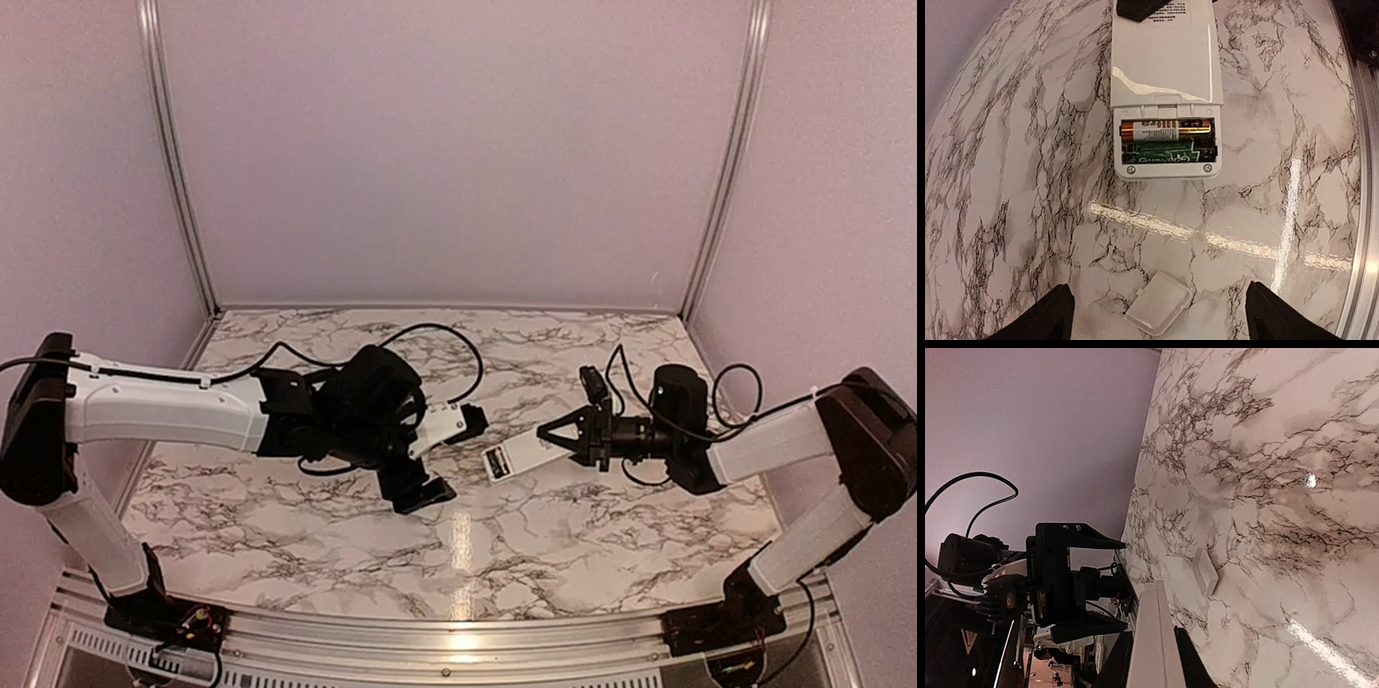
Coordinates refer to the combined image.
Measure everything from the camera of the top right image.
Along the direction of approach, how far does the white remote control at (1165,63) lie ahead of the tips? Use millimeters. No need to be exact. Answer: 55 mm
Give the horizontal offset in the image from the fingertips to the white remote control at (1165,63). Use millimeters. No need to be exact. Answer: right by 3 mm
